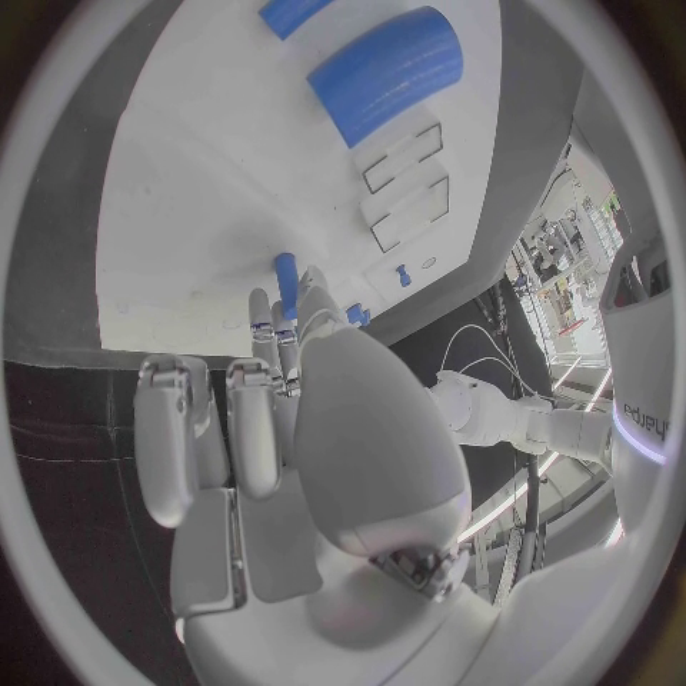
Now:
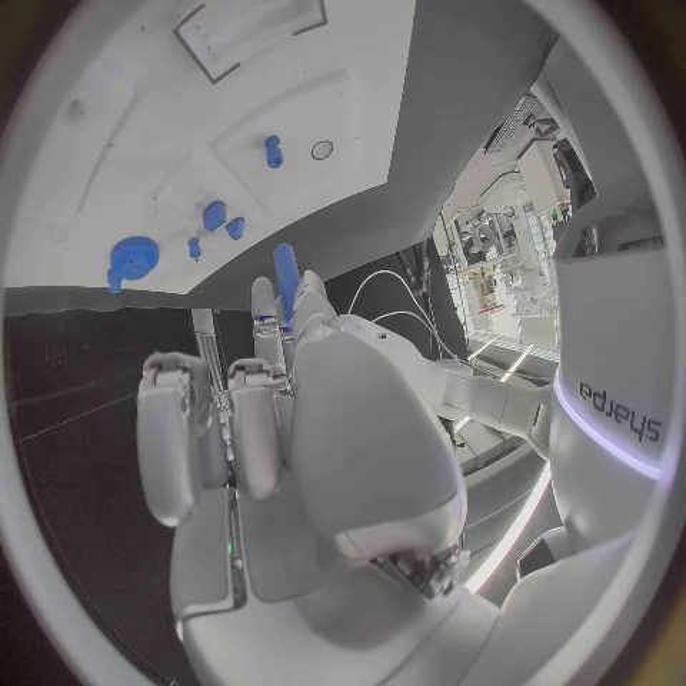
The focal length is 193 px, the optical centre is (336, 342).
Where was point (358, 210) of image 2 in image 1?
[445, 284]
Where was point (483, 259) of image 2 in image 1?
[556, 273]
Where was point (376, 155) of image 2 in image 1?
[462, 250]
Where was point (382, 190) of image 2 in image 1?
[464, 266]
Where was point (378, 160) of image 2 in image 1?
[462, 252]
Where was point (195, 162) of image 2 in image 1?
[349, 284]
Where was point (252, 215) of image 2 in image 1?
[375, 307]
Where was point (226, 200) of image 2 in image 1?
[362, 302]
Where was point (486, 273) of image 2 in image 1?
[561, 288]
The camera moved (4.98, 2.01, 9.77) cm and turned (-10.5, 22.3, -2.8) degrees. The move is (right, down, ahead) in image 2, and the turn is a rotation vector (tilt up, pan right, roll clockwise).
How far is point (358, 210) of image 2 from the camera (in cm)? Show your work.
Match in image 1: (445, 284)
Lens distortion: too large to triangulate
Estimated depth ~ 30.5 cm
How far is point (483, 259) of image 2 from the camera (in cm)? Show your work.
Match in image 1: (556, 273)
Lens distortion: too large to triangulate
Estimated depth ~ 291.8 cm
